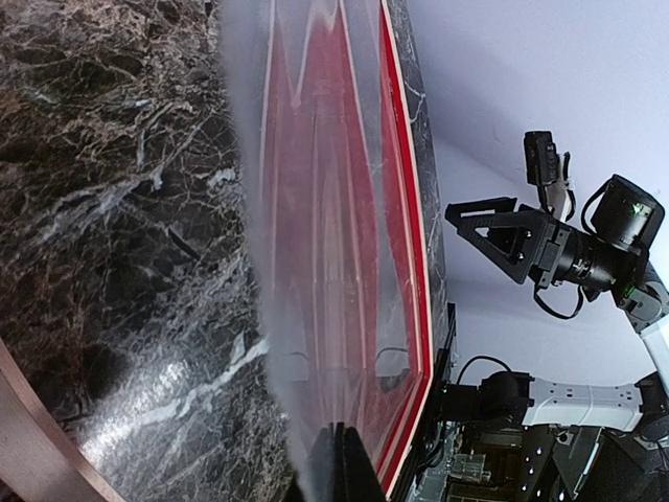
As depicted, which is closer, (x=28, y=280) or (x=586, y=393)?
(x=28, y=280)

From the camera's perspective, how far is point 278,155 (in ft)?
0.534

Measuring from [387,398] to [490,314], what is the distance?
1.431 ft

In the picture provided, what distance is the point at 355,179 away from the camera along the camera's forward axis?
0.799ft

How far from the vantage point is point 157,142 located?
10.3 cm

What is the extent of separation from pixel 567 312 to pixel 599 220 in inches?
14.50

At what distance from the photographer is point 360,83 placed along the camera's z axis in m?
0.251

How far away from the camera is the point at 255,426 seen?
0.481 ft

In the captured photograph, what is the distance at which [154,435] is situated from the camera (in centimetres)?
9.9

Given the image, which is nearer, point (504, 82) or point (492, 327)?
point (504, 82)

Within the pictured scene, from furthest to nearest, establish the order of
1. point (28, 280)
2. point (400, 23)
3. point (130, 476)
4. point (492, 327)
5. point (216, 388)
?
point (492, 327) → point (400, 23) → point (216, 388) → point (130, 476) → point (28, 280)

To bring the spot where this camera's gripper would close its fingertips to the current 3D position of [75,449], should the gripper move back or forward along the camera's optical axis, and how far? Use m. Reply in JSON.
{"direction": "back", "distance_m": 0.021}

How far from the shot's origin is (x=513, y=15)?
1.362 feet

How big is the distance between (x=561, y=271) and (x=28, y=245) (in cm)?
39.6

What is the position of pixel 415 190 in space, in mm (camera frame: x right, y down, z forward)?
(84, -57, 325)

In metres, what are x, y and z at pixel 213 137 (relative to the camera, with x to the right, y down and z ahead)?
(-0.042, -0.043, 0.126)

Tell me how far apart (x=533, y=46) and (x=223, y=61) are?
0.524 metres

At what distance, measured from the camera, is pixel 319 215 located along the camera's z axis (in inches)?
7.73

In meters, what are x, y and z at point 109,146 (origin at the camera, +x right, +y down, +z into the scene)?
(-0.063, -0.030, 0.088)

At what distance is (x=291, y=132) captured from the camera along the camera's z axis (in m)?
0.171

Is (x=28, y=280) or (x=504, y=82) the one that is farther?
(x=504, y=82)

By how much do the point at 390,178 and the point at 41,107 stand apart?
0.891 feet

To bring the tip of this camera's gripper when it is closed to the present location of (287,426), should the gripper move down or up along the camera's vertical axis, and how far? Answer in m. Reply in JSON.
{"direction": "down", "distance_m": 0.036}

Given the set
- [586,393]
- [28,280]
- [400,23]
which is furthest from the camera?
[586,393]

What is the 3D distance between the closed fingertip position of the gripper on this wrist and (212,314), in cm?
6.4

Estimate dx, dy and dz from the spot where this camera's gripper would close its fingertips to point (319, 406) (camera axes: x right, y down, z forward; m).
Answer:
(-0.006, 0.036, 0.105)

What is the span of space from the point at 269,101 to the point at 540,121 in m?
0.501
